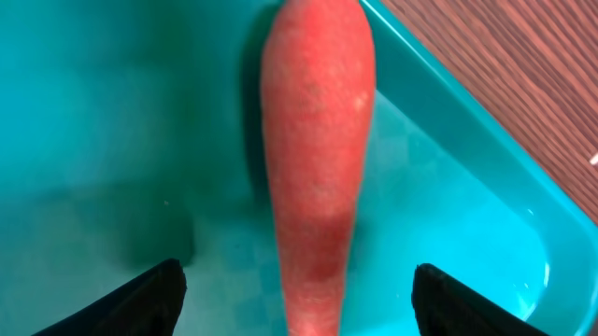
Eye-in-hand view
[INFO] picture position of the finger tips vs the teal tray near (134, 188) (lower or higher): lower
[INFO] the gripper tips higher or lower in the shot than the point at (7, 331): higher
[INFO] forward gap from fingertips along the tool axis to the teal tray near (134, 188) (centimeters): 1.4
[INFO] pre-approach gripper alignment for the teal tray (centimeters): 5.2 left and 2.4 up
